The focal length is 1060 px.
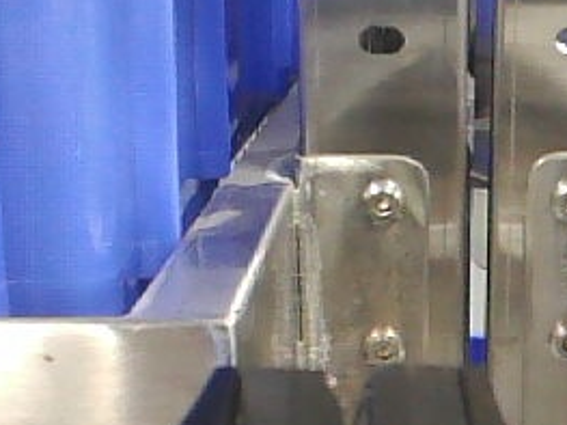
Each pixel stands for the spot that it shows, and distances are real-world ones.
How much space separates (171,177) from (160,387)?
0.230ft

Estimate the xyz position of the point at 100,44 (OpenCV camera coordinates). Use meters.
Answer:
(-0.043, -0.040, 0.252)

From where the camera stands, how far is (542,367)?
0.347m

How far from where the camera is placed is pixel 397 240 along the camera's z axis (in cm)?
33.2

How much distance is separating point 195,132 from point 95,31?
0.072 m

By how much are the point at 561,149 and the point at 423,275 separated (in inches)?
2.30

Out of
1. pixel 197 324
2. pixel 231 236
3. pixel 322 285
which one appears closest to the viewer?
pixel 197 324

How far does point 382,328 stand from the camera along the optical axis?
340mm

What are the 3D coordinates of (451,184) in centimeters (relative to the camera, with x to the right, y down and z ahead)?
(5.1, -0.8, 32.4)

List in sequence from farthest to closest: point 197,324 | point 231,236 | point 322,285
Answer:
point 322,285, point 231,236, point 197,324

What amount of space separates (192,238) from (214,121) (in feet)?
0.247

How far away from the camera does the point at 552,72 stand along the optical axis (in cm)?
31.3

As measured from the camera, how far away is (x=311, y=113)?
316 mm

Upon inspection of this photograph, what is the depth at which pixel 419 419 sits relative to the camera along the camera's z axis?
0.098 metres

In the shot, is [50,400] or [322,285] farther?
[322,285]

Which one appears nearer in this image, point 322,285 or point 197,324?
point 197,324

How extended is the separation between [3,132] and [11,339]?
57 millimetres

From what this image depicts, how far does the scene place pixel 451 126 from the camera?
31.3 centimetres

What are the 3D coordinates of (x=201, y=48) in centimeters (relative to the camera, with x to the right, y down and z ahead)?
(-2.5, -4.9, 32.0)

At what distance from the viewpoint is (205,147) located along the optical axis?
33.0 centimetres

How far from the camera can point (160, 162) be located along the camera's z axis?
0.271 metres

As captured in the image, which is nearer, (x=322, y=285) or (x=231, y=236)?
(x=231, y=236)
